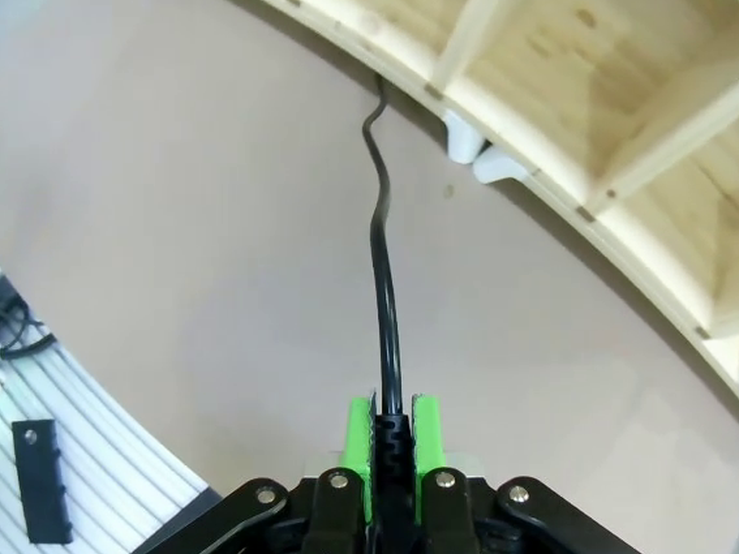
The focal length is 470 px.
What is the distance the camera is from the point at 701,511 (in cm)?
41.6

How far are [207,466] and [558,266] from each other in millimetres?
392

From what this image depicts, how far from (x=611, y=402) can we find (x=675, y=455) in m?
0.12

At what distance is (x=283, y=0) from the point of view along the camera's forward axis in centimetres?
44.6

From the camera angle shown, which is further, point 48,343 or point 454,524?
point 48,343

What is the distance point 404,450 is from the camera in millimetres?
131

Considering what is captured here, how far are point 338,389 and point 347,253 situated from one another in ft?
0.40

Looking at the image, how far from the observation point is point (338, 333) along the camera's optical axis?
0.41 meters

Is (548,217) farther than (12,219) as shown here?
Yes

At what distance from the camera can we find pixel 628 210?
42.3 cm

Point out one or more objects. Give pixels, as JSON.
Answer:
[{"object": "thin glossy black cable", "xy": [386, 275]}]

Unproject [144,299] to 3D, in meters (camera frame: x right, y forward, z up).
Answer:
(-0.199, 0.383, -0.018)

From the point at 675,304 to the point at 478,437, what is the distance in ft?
0.82

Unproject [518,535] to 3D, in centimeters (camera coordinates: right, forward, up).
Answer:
(3.3, 8.9, -5.7)

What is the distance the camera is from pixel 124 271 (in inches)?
15.22

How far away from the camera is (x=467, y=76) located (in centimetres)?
43.3

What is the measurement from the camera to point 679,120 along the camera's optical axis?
29.6 cm
